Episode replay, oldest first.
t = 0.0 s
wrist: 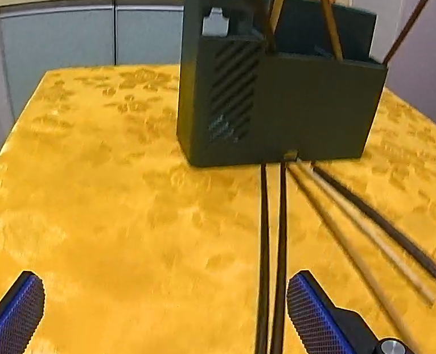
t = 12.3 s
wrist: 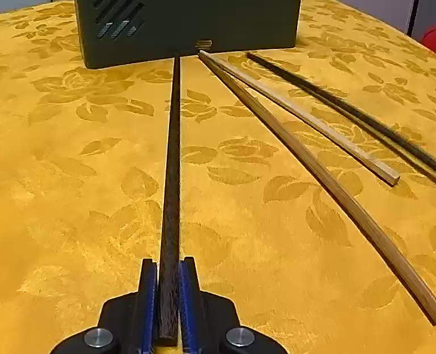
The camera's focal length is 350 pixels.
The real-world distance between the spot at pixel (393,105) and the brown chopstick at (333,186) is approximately 14 centimeters.
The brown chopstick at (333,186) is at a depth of 17 centimeters.
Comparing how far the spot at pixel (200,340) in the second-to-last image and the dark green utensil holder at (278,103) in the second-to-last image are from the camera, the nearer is the spot at pixel (200,340) in the second-to-last image.
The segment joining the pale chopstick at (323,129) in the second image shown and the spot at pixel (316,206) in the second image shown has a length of 7 centimeters.
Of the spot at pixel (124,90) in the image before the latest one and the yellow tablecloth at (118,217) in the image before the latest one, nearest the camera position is the yellow tablecloth at (118,217) in the image before the latest one.
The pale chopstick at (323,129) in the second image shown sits 22 centimeters from the camera.
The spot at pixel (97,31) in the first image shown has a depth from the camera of 93 centimeters.
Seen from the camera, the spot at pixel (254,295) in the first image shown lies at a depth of 22 centimeters.
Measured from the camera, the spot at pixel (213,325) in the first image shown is 20 centimeters away.
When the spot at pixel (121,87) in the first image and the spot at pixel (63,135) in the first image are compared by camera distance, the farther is the spot at pixel (121,87) in the first image.
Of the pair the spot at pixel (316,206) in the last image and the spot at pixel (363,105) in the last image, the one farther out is the spot at pixel (363,105) in the last image.
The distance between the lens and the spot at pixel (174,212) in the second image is 15 centimeters.
